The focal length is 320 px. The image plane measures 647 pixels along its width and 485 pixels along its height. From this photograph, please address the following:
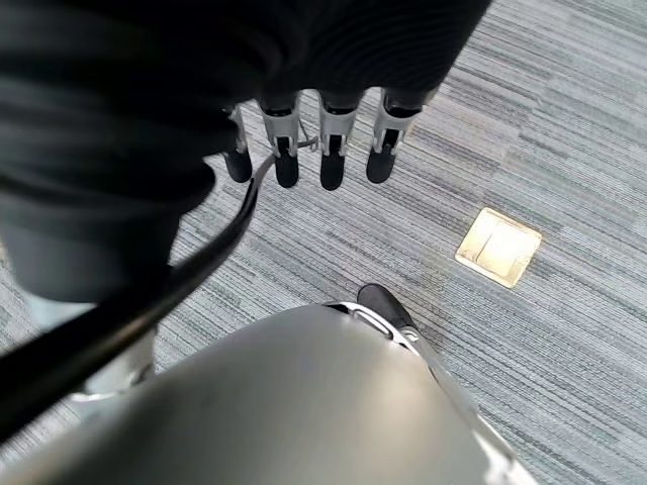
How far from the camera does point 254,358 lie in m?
0.10

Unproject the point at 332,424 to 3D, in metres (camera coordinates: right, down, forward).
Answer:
(0.009, 0.060, 0.115)

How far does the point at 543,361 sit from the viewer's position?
51.0cm

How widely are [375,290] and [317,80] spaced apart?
0.49 meters

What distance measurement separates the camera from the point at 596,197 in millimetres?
512

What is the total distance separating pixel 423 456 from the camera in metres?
0.15

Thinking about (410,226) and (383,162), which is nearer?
(383,162)

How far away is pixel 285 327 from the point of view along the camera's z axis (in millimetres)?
161

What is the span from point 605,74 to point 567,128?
11.5 centimetres

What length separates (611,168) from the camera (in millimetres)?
512

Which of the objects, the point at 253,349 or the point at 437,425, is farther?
the point at 437,425

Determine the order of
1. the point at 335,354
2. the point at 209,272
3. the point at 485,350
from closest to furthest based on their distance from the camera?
1. the point at 209,272
2. the point at 335,354
3. the point at 485,350

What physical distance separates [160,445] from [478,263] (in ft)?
1.86

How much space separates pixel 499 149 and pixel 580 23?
26.4cm

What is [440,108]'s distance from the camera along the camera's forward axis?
22.20 inches

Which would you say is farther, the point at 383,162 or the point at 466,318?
the point at 466,318

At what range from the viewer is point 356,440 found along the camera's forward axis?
13.1 cm

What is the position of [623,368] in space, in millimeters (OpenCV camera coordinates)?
(483, 170, 485)

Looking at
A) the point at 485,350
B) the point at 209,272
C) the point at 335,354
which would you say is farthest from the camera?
the point at 485,350

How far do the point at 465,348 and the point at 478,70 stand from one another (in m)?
0.48

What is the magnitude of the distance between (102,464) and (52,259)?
53 millimetres

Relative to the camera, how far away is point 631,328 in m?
0.49

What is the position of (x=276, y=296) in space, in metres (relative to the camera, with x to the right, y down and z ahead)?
(-0.057, 0.069, 0.564)
